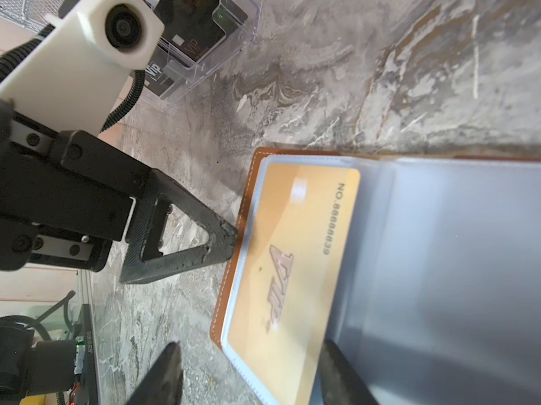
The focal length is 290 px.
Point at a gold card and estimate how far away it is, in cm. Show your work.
Pixel: (285, 279)
Endpoints: (264, 385), (314, 166)
Size in the image = √((314 − 264)² + (385 − 166)²) = 225 px
Real size ≈ 8.7 cm
Distance = focal length × real size ÷ size in the image = 290 × 8.7 ÷ 225 = 11.2 cm
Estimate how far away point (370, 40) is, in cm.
12.3
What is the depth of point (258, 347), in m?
0.125
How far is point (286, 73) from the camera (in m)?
0.167
